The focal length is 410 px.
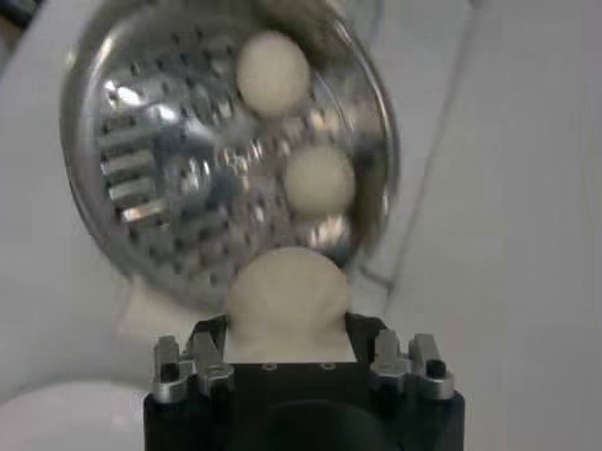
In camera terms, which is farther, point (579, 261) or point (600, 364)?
point (579, 261)

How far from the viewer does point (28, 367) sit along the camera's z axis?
0.42 meters

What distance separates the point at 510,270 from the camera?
19.27 inches

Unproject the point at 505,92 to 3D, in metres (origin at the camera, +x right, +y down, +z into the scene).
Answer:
(0.307, -0.200, 0.634)

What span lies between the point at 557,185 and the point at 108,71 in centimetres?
49.7

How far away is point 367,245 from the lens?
1.223ft

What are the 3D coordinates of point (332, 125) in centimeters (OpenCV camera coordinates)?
(3.3, -10.7, 44.2)

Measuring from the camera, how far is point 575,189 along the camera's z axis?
0.47m

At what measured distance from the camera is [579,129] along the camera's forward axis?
1.653 ft

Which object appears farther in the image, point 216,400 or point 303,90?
point 303,90

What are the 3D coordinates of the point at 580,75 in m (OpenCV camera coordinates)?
(0.350, -0.189, 0.537)

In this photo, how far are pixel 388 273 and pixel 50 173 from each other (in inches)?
18.61

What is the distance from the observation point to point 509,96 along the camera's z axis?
62.3 centimetres

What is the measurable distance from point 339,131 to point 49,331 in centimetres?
38.7

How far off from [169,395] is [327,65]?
36.0 cm

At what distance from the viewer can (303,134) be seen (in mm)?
428

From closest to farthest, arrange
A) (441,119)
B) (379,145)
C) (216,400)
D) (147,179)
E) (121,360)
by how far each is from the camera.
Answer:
(216,400), (147,179), (379,145), (121,360), (441,119)

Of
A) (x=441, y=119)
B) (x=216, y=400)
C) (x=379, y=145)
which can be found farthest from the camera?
(x=441, y=119)

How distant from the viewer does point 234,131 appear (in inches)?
15.64

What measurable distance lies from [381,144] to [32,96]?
0.40 meters

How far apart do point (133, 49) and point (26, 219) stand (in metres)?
0.23

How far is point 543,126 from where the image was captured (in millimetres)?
548

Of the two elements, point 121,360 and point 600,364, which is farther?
point 121,360
